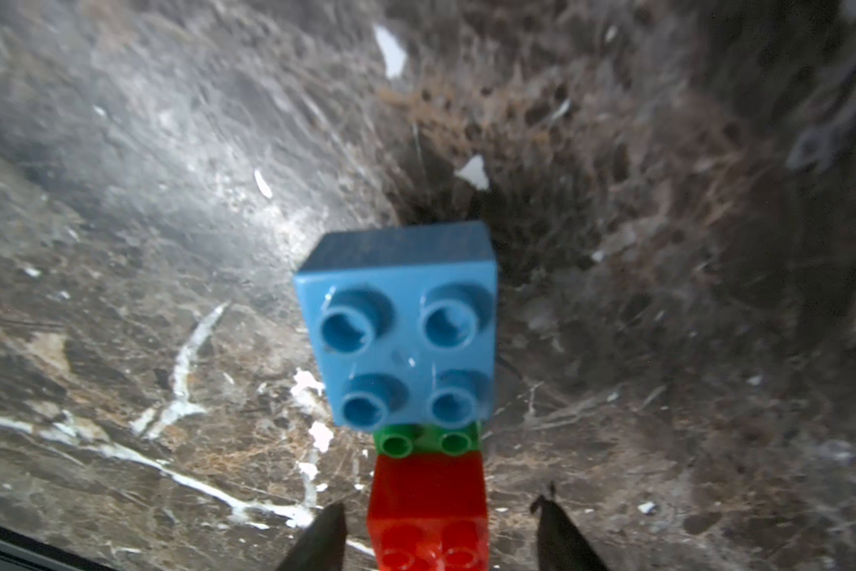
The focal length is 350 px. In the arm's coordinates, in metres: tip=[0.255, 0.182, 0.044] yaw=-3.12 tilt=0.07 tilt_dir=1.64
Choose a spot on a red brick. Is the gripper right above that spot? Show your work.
Red brick: at (427, 514)
Where the gripper would land: (437, 521)
Offset right in the picture ≈ -0.003 m
Offset up in the picture ≈ 0.008 m
Picture right, in the arm's axes = (cos(yaw), sin(yaw)) = (cos(-3.12), sin(-3.12)) = (-1.000, -0.022)
Picture up, in the arm's axes = (-sin(yaw), cos(yaw)) = (0.022, -1.000)
Move = offset right × picture right + offset up × picture up = -0.003 × (-1.000, -0.022) + 0.008 × (0.022, -1.000) = (0.003, -0.008) m
Goal = tip + move = (0.255, 0.182) + (0.003, -0.008) = (0.258, 0.174) m
Length of the move = √(0.003² + (-0.008)²) = 0.009 m
Lined up (within 0.02 m)? 0.009 < 0.02, so yes
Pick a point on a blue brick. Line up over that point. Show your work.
Blue brick: at (399, 325)
Where the gripper would land: (437, 521)
Offset right in the picture ≈ -0.007 m
Offset up in the picture ≈ 0.062 m
Picture right, in the arm's axes = (cos(yaw), sin(yaw)) = (cos(-3.12), sin(-3.12)) = (-1.000, -0.022)
Picture up, in the arm's axes = (-sin(yaw), cos(yaw)) = (0.022, -1.000)
Move = offset right × picture right + offset up × picture up = -0.007 × (-1.000, -0.022) + 0.062 × (0.022, -1.000) = (0.008, -0.062) m
Goal = tip + move = (0.255, 0.182) + (0.008, -0.062) = (0.263, 0.120) m
Length of the move = √(0.008² + (-0.062)²) = 0.063 m
Lined up before the move (within 0.02 m)? 0.063 ≥ 0.02, so no
